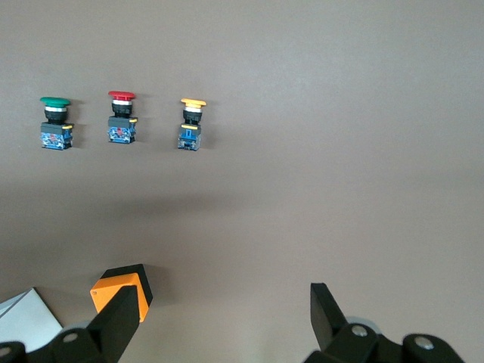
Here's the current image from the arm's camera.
**Up or down, and how much, to bring the fingers in line with the red-capped button seen at 118,94 in the wrist camera picture (cm)?**
Just 15.8 cm up.

**Which way must you shift to be aligned with the red-capped button seen at 118,94: left or right?**
Left!

**How far to go forward till I'm level with the red-capped button seen at 118,94 (cm)?**
The red-capped button seen at 118,94: 29.4 cm.

